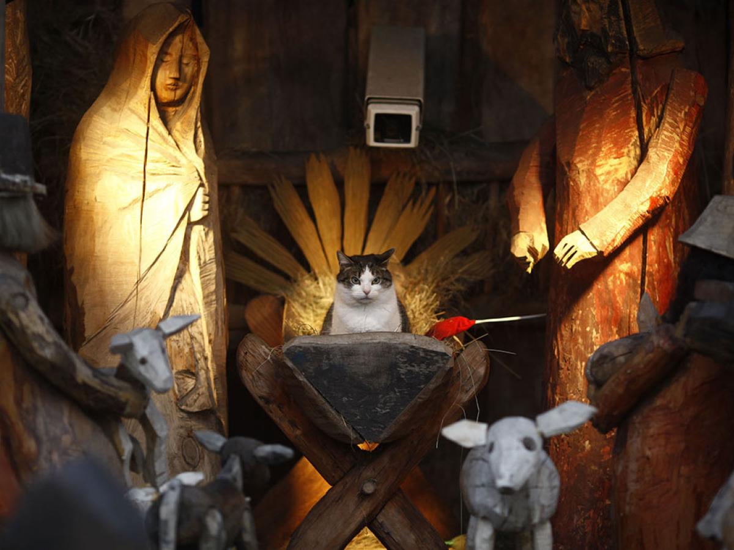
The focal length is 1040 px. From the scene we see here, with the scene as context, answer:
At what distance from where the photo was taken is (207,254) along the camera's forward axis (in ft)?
14.1

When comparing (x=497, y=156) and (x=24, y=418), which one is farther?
(x=497, y=156)

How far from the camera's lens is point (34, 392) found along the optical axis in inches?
114

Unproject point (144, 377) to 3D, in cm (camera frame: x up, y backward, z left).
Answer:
(-28, -284, 61)

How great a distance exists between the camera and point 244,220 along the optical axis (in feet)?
16.9

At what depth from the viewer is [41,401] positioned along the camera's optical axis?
2904mm

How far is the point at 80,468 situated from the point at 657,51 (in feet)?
8.97

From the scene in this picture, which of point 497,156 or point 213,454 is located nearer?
point 213,454

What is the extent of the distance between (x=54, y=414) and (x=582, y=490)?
2016mm

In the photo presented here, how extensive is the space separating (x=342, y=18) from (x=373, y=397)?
2.50 m

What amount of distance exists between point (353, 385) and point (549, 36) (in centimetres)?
256

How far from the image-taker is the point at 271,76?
17.5 ft

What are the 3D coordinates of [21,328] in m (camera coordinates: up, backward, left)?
(-0.15, -2.83, 0.94)

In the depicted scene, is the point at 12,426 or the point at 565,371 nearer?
the point at 12,426

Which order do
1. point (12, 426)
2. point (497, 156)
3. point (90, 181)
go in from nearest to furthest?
point (12, 426)
point (90, 181)
point (497, 156)

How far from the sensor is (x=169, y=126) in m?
4.25

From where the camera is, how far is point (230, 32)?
523 cm

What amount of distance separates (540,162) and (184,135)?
147 centimetres

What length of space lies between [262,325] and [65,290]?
0.94 m

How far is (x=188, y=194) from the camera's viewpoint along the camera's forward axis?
4.18 meters

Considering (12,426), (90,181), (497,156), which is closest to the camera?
(12,426)

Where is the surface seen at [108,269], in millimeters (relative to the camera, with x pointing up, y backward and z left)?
(20, -3996, 991)

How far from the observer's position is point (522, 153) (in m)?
4.50
